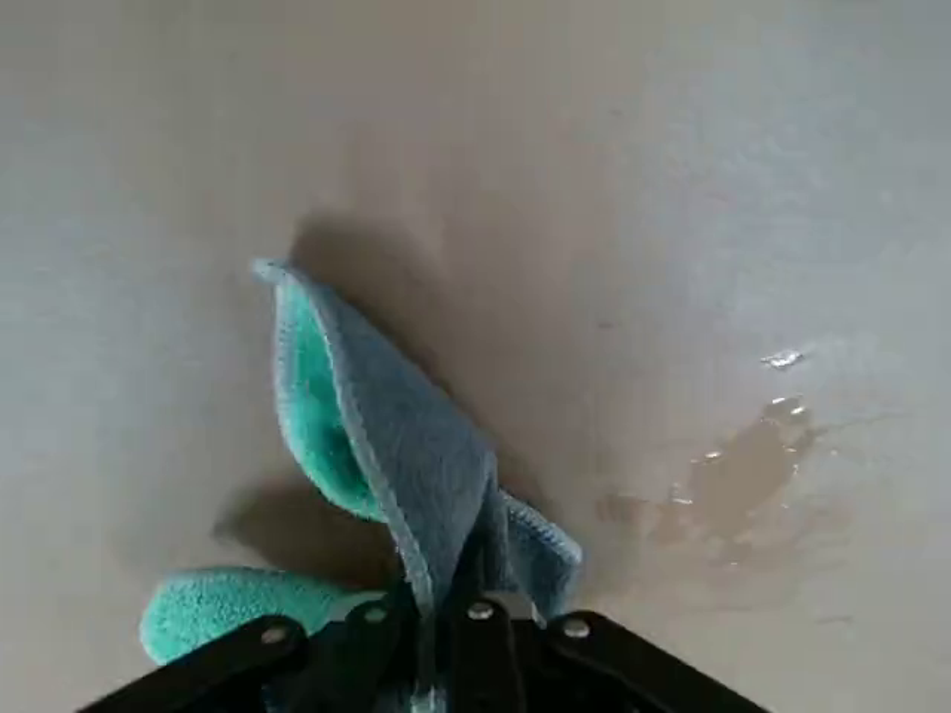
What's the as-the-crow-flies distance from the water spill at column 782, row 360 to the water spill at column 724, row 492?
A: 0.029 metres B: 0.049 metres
B
